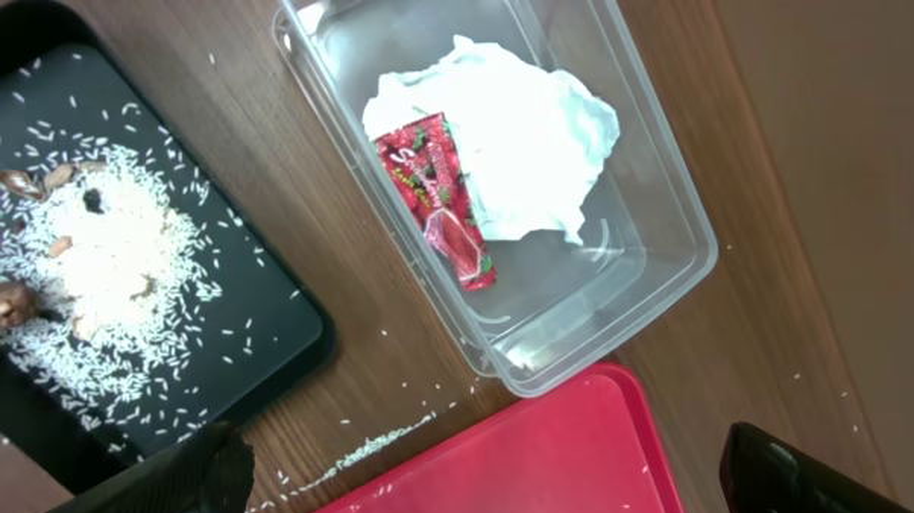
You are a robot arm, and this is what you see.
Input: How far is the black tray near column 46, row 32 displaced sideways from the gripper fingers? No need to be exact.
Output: The arm's lateral step to align the jaws with the black tray is 28 cm to the left.
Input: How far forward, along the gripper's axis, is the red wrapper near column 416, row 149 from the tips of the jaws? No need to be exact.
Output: The red wrapper lies ahead of the gripper tips, along the gripper axis, by 28 cm.
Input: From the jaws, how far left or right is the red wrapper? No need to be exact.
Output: The sideways correction needed to align the end effector with the red wrapper is 5 cm to the left.
